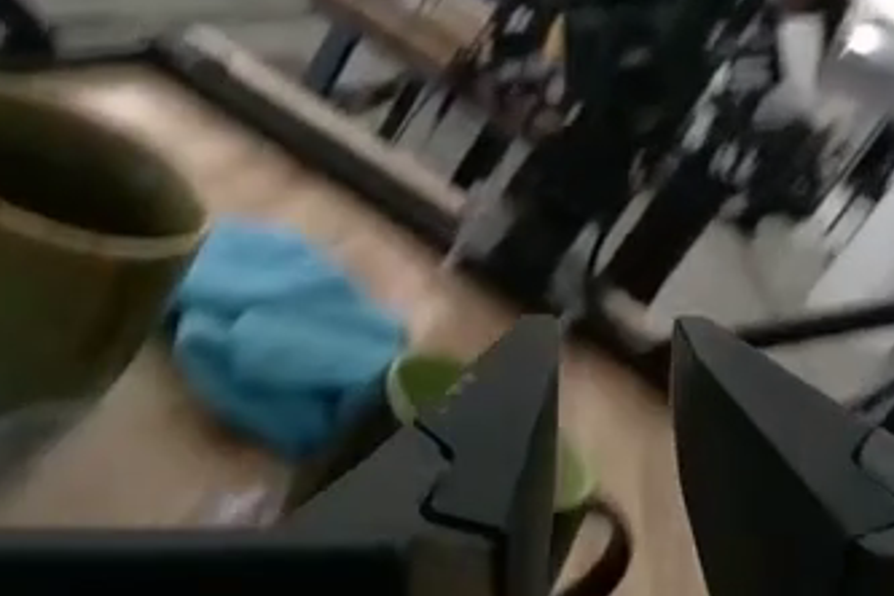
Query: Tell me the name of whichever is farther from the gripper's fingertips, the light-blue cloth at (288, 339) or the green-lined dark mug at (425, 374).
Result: The light-blue cloth.
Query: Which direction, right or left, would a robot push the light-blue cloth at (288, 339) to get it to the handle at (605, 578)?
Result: Right.
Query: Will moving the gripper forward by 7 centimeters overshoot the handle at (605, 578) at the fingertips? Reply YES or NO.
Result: NO.
